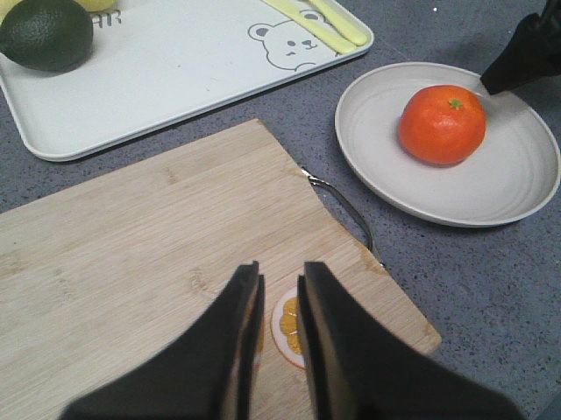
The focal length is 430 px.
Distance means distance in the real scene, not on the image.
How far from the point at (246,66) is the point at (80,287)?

around 27.9 centimeters

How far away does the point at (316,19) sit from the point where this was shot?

around 52.5 centimeters

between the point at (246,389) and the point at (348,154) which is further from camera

the point at (348,154)

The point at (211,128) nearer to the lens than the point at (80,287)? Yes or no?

no

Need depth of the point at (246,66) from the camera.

around 46.0 centimeters

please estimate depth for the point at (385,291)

around 30.0 centimeters

